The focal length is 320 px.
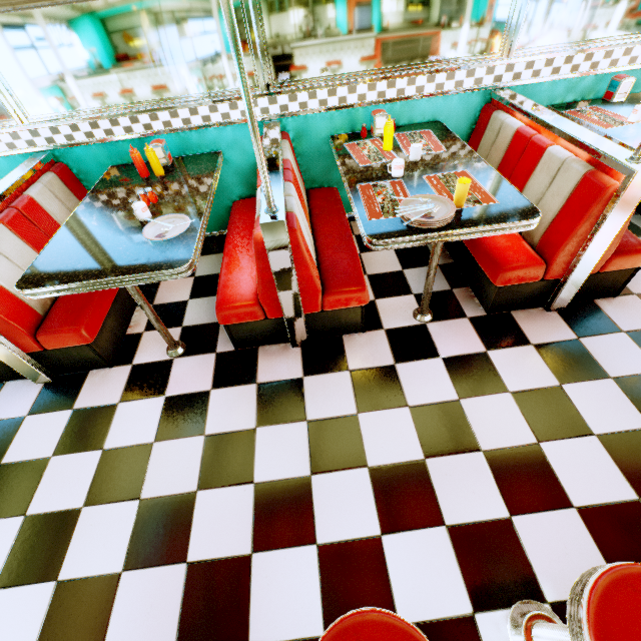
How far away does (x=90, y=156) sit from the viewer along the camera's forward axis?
285 centimetres

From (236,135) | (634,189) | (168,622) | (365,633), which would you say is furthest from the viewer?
(236,135)

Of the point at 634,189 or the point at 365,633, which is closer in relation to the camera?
the point at 365,633

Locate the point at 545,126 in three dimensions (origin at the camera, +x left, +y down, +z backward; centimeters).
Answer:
(-158, -136, -225)

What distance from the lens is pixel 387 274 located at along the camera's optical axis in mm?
2949

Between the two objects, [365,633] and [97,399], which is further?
[97,399]

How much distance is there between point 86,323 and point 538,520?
3.00m

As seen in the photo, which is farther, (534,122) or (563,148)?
(534,122)

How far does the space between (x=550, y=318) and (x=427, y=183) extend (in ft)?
4.62

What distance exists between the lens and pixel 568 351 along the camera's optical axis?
7.38ft

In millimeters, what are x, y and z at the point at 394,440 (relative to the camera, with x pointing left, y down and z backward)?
(-447, 728, -1948)

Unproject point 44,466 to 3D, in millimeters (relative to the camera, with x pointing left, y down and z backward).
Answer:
(1756, 927, -2039)

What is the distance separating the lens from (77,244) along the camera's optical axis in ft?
6.70

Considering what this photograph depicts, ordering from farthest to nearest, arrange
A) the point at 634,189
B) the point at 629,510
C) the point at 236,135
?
the point at 236,135, the point at 634,189, the point at 629,510

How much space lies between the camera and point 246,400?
2.22m

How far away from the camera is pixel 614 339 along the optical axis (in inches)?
89.7

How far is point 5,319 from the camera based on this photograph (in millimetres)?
2051

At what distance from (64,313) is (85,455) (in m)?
0.99

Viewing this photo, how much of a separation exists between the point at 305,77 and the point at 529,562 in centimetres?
350

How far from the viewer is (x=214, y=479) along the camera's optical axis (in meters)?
1.89

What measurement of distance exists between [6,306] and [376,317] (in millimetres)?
2540

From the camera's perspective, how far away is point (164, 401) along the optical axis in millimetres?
2275

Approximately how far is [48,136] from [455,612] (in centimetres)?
425
